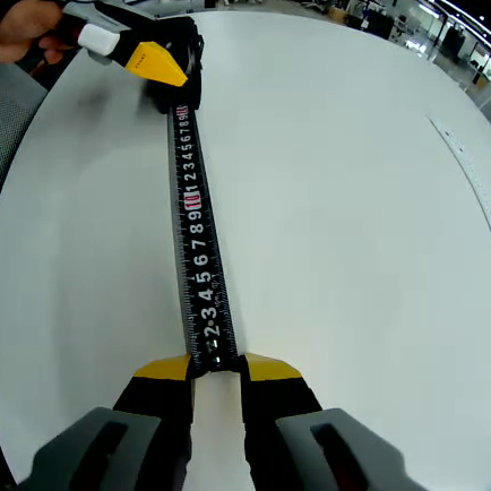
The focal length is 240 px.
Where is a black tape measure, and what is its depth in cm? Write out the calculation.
Location: (203, 287)
Edges: (175, 242), (216, 235)
Size in the image = √((216 − 175)² + (242 − 235)²) = 42 px
Actual size ≈ 2.4 cm
Depth = focal length × actual size ÷ size in the image = 240 × 2.4 ÷ 42 = 13.7 cm
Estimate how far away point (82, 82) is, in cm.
25.6
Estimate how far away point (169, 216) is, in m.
0.162
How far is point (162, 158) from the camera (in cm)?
18.2
